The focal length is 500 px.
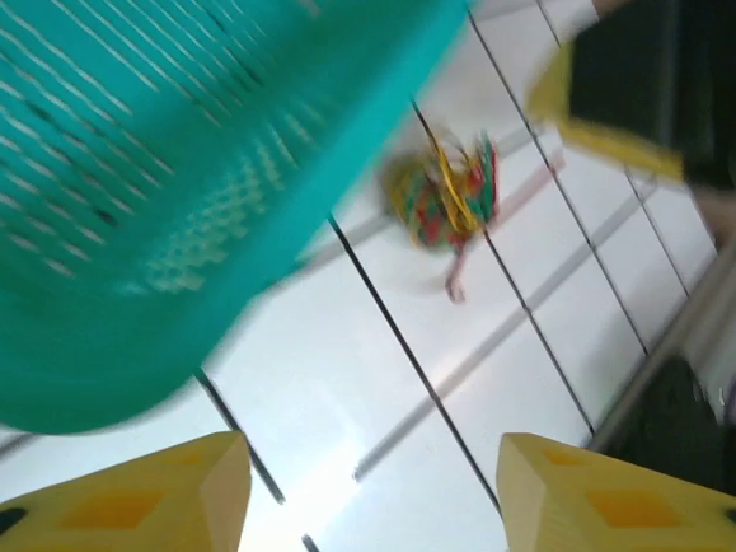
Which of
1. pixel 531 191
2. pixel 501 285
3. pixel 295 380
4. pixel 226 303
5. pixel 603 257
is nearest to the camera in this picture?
pixel 226 303

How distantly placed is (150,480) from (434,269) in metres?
0.243

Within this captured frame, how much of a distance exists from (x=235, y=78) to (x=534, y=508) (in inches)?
9.73

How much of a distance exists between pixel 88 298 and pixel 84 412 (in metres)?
0.103

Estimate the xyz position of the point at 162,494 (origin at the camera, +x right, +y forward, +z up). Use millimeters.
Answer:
(-29, 70, -30)

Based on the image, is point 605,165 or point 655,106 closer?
point 655,106

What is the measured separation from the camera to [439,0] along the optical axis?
19.4 cm

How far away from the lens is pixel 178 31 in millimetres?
246

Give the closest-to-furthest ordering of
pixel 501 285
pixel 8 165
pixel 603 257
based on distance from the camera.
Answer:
pixel 8 165 → pixel 501 285 → pixel 603 257

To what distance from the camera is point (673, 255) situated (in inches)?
18.18

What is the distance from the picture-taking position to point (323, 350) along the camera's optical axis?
0.253 meters

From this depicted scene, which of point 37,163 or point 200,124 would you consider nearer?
point 37,163

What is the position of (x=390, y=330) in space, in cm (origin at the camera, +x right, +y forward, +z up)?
(1.3, 27.7, -3.0)

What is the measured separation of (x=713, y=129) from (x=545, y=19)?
31.9 cm

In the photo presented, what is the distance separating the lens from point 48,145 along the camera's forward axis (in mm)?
206

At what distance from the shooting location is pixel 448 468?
277 mm

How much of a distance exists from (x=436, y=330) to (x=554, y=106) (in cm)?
14.4

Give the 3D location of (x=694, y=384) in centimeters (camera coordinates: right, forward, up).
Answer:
(27.3, 41.7, -9.1)

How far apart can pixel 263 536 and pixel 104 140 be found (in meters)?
0.186

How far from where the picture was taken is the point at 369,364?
0.265m

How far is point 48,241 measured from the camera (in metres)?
0.199

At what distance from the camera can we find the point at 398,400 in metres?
0.270

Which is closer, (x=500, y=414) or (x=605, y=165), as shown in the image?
(x=500, y=414)
